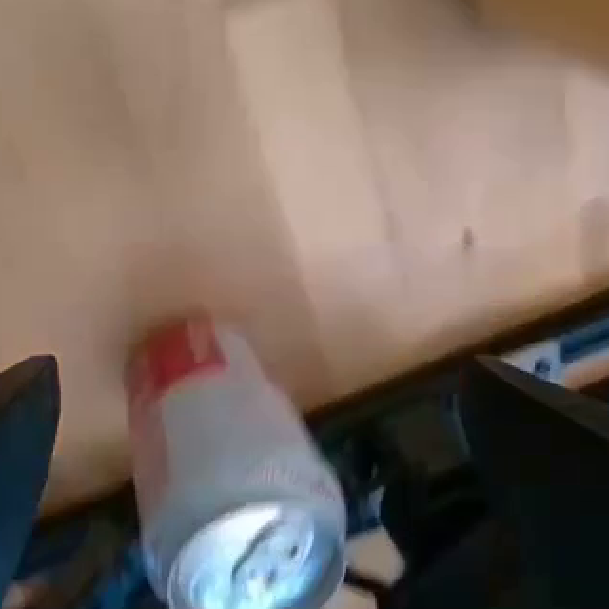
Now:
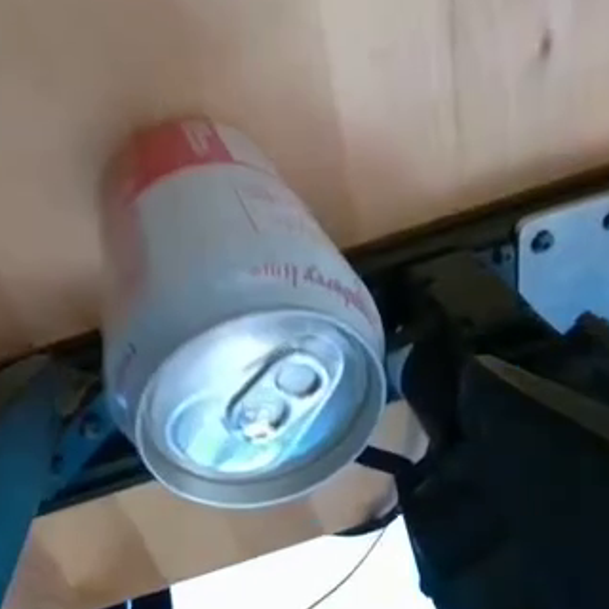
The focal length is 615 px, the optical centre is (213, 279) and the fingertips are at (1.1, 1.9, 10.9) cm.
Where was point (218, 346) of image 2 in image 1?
[220, 531]
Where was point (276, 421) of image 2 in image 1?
[269, 578]
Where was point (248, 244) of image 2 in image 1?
[239, 448]
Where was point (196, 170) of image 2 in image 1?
[200, 376]
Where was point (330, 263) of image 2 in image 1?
[299, 457]
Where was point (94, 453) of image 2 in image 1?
[128, 596]
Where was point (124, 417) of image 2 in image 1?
[156, 578]
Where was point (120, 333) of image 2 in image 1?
[151, 511]
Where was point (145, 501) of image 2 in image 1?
out of view
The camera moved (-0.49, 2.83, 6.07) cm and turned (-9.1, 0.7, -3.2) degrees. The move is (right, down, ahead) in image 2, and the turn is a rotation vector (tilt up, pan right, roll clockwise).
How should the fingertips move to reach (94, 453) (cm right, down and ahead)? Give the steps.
Match in image 1: (128, 596)
Lens distortion: small, but the point shifts too little to triangulate reliably
Estimated depth ≈ 27.5 cm
Right of the camera = (x − centre x) × depth ÷ focal length = (94 − 213) × 27.5 ÷ 615 = -5.3 cm
Down from the camera = (y − centre y) × depth ÷ focal length = (453 − 279) × 27.5 ÷ 615 = 7.8 cm
Offset = (right, down, depth) − fingertips = (-5.3, 7.8, 27.5) − (1.1, 1.9, 10.9) = (-6.4, 5.9, 16.6) cm
Would closing now pinch that exact spot? no
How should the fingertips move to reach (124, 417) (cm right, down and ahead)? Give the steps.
Match in image 1: (156, 578)
Lens distortion: small
Without the rotation = (156, 578) rotated by (9.1, -0.7, 3.2) degrees = (139, 462)
Shift in y = 462 − 417 = 45 px
Pixels from centre = 462 − 279 = 183 px
Depth = (focal length × move down − pixels from centre × move ahead) ÷ shift = (615 × 2.83 − 183 × 6.07) ÷ 45 = (1740.45 − 1110.81) ÷ 45 = 629.64 ÷ 45 = 14.0 cm
Right of the camera = (x − centre x) × depth ÷ focal length = (124 − 213) × 14.0 ÷ 615 = -2.0 cm
Down from the camera = (y − centre y) × depth ÷ focal length = (417 − 279) × 14.0 ÷ 615 = 3.1 cm
Offset = (right, down, depth) − fingertips = (-2.0, 3.1, 14.0) − (1.1, 1.9, 10.9) = (-3.1, 1.2, 3.1) cm
Would closing now pinch that exact spot? no
